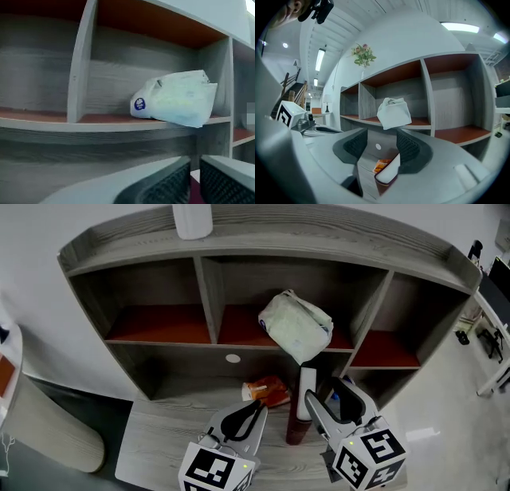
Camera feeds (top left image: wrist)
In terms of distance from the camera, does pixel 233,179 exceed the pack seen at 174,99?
Nope
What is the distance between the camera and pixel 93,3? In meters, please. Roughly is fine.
0.20
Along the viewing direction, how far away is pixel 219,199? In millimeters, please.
65
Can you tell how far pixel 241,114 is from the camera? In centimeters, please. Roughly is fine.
41
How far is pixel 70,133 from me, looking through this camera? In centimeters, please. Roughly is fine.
31
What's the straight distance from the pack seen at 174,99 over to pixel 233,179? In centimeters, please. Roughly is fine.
16
